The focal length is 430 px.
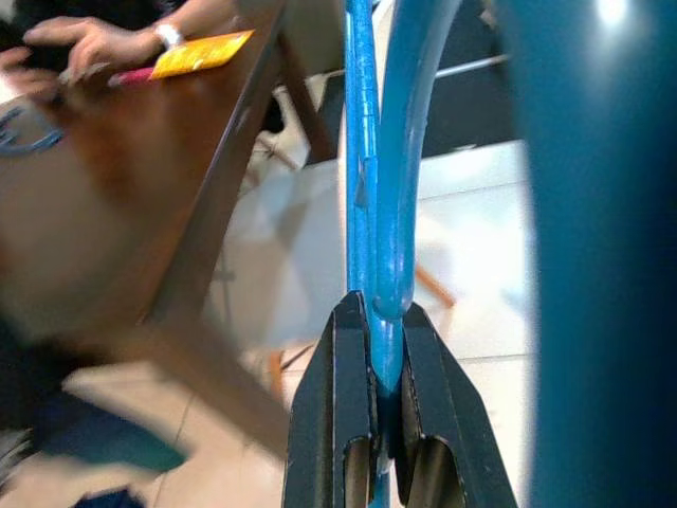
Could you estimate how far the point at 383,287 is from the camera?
7.3 centimetres

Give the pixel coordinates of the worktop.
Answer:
(116, 180)

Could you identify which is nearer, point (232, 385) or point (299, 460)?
point (299, 460)

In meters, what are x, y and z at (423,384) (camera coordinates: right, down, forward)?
(0.016, 0.023, 0.071)

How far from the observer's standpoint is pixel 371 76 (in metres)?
0.129

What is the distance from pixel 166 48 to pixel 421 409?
2.719 ft

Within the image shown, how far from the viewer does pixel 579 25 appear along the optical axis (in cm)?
5.0

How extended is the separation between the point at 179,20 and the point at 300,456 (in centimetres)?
87.7

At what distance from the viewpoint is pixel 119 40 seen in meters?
0.752

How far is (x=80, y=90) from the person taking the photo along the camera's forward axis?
774 mm

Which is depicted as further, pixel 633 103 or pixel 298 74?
pixel 298 74

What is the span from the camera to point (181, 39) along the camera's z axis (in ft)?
2.478

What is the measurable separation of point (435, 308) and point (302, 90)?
21.96 inches

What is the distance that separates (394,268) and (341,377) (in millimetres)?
21

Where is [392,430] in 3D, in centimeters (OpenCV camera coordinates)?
(1.1, 3.3, 7.5)

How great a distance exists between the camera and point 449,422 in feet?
0.220

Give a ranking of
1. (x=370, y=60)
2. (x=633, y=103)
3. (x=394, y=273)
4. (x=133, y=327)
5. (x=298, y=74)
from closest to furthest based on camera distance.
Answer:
(x=633, y=103)
(x=394, y=273)
(x=370, y=60)
(x=133, y=327)
(x=298, y=74)

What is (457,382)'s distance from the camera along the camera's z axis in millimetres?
74
